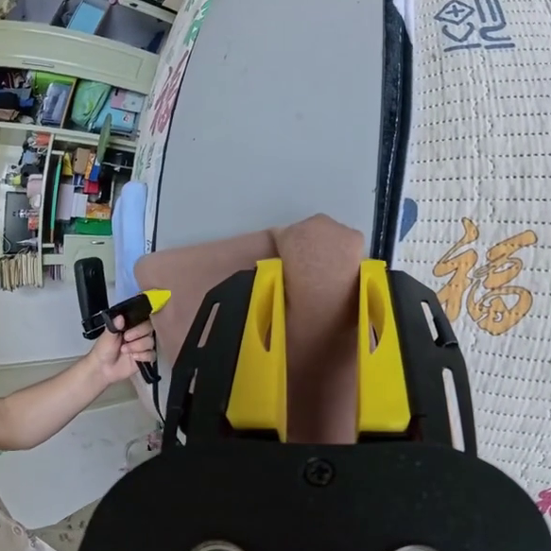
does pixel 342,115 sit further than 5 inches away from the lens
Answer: yes
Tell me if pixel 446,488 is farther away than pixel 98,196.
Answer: no
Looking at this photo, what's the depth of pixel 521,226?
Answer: around 5.7 inches
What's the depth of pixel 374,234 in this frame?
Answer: around 8.9 inches
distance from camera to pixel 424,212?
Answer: around 8.0 inches
